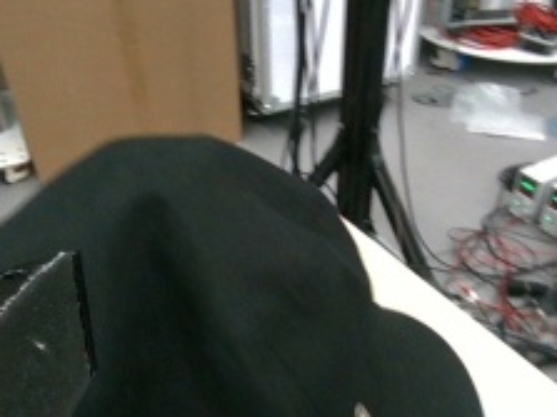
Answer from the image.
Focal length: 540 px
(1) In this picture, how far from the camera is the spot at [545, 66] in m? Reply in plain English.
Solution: Roughly 2.74 m from the viewpoint.
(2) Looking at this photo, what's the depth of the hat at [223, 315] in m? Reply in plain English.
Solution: Maybe 0.16 m.
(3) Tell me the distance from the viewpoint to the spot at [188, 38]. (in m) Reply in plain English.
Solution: It's roughly 1.83 m from the lens.
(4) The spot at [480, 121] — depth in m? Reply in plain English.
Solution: Looks like 2.25 m.
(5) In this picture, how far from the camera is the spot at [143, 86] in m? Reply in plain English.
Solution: Around 1.84 m.
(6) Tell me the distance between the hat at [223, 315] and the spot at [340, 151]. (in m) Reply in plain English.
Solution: Straight line: 1.30 m.
